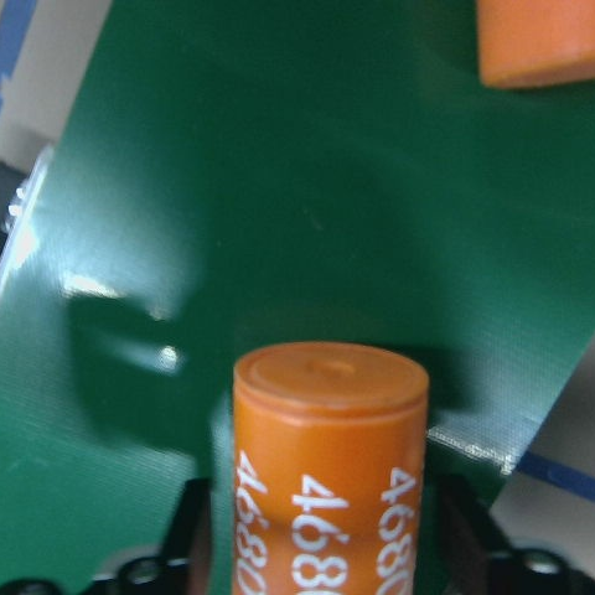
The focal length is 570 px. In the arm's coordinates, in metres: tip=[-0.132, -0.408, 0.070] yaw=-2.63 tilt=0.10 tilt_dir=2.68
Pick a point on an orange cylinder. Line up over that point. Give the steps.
Orange cylinder: pixel (330, 414)
Spot straight below the gripper: (321, 505)
Gap right in the image: about -0.003 m
Gap up in the image: about 0.042 m
Image right, in the arm's axes = (cos(yaw), sin(yaw)) = (cos(-2.63), sin(-2.63)) = (-0.872, -0.490)
Image up, in the arm's axes = (-sin(yaw), cos(yaw)) = (0.490, -0.872)
Move = gap right * image right + gap up * image up = -0.003 * (-0.872, -0.490) + 0.042 * (0.490, -0.872) = (0.023, -0.035) m
New position = tip + move = (-0.132, -0.408) + (0.023, -0.035) = (-0.109, -0.443) m
Length of the move = sqrt(0.023^2 + (-0.035)^2) = 0.042 m
Lined up already (within 0.02 m)? 0.042 >= 0.02, so no
